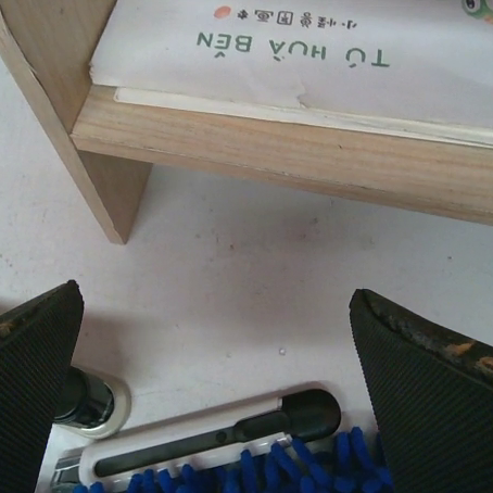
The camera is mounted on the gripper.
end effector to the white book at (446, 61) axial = 9.6 cm
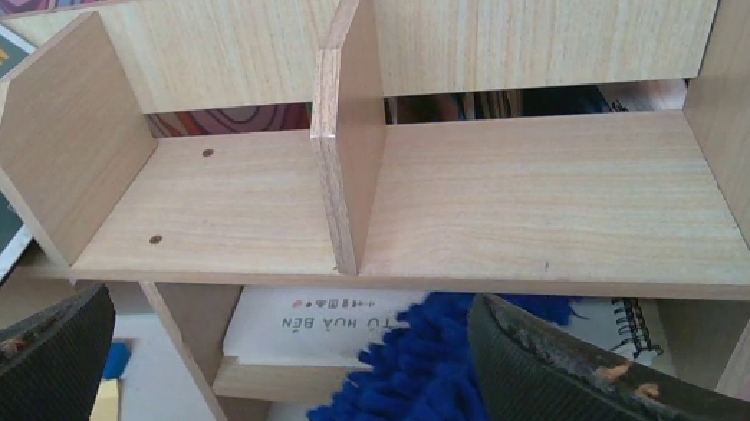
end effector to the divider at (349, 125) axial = 13.4 cm
